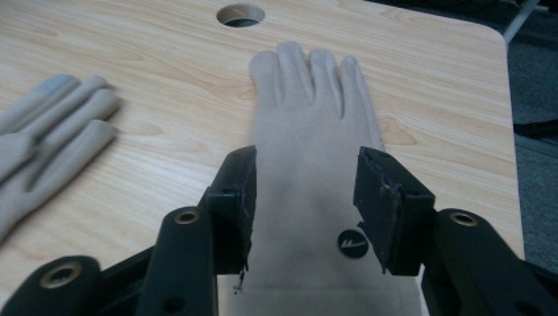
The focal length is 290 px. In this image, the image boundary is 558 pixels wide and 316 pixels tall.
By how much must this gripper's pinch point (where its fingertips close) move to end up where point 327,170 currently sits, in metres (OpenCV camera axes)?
(0.018, 0.001, 0.047)

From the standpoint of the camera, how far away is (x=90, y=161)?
182 mm

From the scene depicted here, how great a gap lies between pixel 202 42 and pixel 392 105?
0.583 ft

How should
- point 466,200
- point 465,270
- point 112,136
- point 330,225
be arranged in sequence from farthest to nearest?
1. point 112,136
2. point 466,200
3. point 330,225
4. point 465,270

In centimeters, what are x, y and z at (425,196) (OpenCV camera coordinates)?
(3.7, 1.0, 7.1)

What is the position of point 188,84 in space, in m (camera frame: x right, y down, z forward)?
(-0.071, -0.058, 0.227)

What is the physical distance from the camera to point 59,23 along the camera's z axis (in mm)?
280

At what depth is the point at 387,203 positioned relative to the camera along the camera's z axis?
78 millimetres

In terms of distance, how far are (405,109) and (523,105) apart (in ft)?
3.965

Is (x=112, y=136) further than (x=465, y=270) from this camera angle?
Yes

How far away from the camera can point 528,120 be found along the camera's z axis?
40.52 inches

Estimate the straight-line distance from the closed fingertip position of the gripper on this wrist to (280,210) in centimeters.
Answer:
3.9

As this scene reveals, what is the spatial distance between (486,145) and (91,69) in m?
0.310

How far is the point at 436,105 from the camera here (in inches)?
8.51

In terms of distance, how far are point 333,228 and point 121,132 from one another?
155 millimetres

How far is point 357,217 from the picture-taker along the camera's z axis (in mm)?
148

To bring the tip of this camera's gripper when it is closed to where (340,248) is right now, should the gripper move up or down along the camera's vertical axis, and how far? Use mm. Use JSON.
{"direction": "down", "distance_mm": 37}

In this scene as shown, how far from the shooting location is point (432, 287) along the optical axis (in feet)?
0.214

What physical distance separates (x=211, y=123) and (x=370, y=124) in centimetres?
10.9

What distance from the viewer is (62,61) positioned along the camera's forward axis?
244mm

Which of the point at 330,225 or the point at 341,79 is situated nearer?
the point at 330,225

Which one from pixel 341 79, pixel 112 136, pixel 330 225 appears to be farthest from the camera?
pixel 341 79

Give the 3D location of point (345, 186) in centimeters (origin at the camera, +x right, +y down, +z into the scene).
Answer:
(3.6, 1.6, 15.6)

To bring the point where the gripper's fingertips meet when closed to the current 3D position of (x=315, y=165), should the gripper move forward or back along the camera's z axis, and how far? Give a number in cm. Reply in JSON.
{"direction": "forward", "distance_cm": 4.7}

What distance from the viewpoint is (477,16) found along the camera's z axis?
1435 mm

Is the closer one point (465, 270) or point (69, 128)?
point (465, 270)
